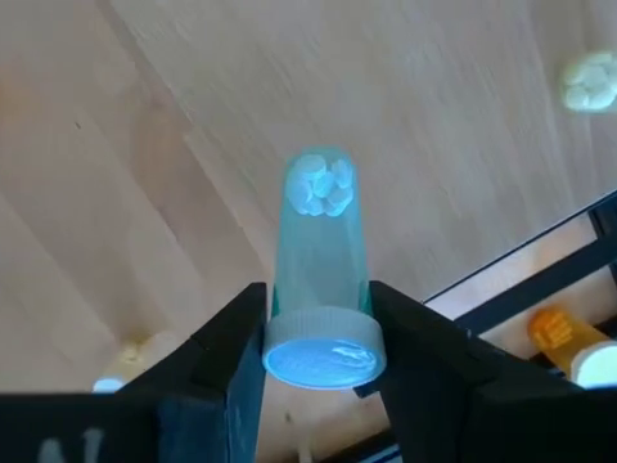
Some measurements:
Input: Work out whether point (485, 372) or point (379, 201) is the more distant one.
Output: point (379, 201)
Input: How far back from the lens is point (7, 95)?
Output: 11.0 in
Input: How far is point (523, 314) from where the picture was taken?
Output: 14.4 in
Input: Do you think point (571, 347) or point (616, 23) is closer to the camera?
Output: point (616, 23)
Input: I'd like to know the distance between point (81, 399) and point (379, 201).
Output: 5.9 in
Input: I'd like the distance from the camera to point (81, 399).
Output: 1.3 in
